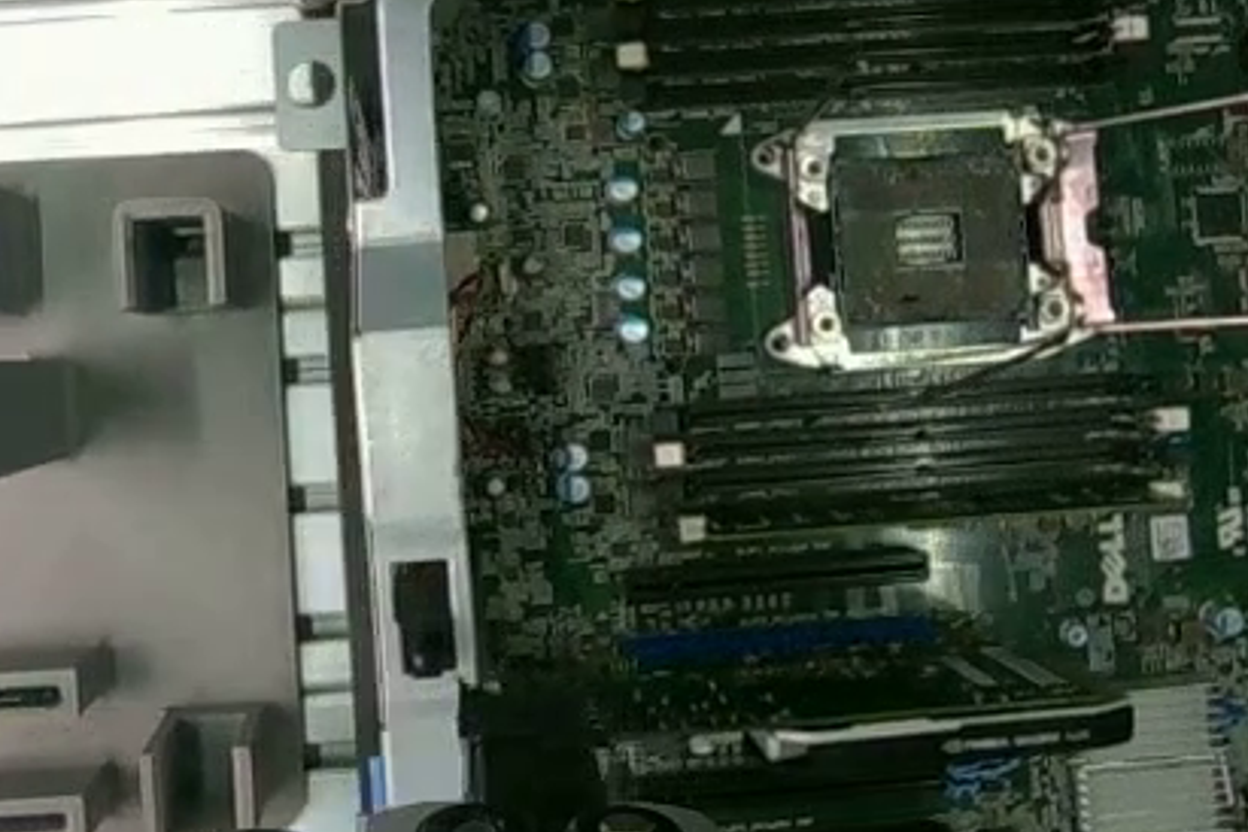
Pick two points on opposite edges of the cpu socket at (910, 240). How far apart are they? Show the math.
Actual size ≈ 7.6 cm
Endpoints: (790, 248), (1038, 232)
Apparent size = √((1038 − 790)² + (248 − 232)²) = 249 px
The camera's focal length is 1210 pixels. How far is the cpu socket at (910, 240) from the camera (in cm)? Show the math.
Distance = focal length × actual size ÷ apparent size = 1210 × 7.6 ÷ 249 = 36.9 cm
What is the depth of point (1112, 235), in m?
0.36
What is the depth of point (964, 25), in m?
0.36
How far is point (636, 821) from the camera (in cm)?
12.0
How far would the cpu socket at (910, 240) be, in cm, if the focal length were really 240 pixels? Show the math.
Distance = focal length × actual size ÷ apparent size = 240 × 7.6 ÷ 249 = 7.3 cm
